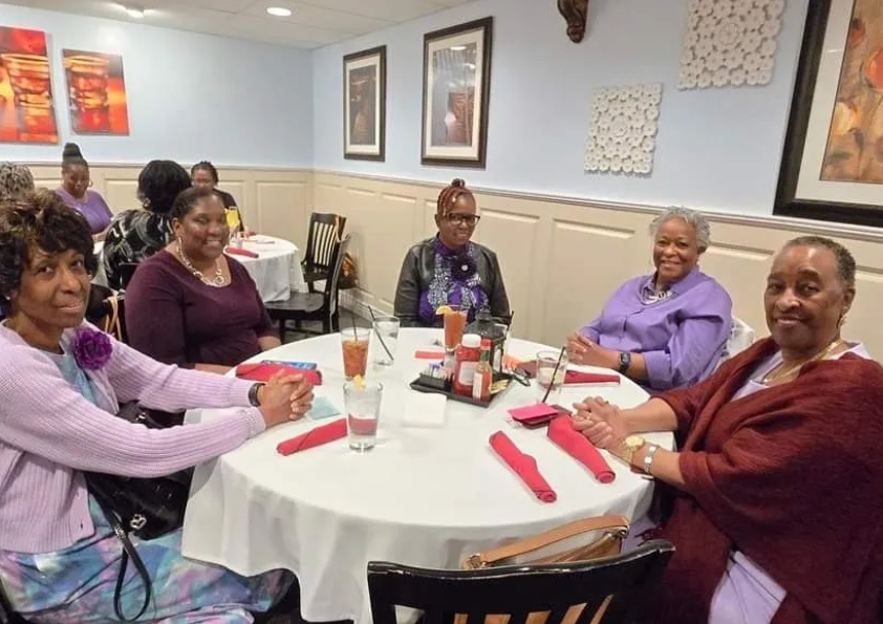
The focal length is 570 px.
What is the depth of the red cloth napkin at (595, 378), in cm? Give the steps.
Edges: (564, 377), (620, 377)
Actual size ~ 17.2 cm
Size in the image = 620 - 564 = 56 px
Depth = focal length * actual size / size in the image = 570 * 17.2 / 56 = 175.1 cm
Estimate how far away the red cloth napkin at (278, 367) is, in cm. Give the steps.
Edges: (235, 369), (321, 375)
Actual size ~ 25.0 cm
Size in the image = sqrt((321 - 235)**2 + (375 - 369)**2) = 86 px
Depth = focal length * actual size / size in the image = 570 * 25.0 / 86 = 165.7 cm
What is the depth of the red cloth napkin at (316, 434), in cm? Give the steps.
Edges: (277, 451), (347, 425)
Actual size ~ 17.0 cm
Size in the image = sqrt((347 - 277)**2 + (451 - 425)**2) = 75 px
Depth = focal length * actual size / size in the image = 570 * 17.0 / 75 = 129.2 cm
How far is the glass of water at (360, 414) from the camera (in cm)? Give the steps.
Edges: (362, 379), (362, 452)
Actual size ~ 16.4 cm
Size in the image = 452 - 379 = 73 px
Depth = focal length * actual size / size in the image = 570 * 16.4 / 73 = 128.1 cm
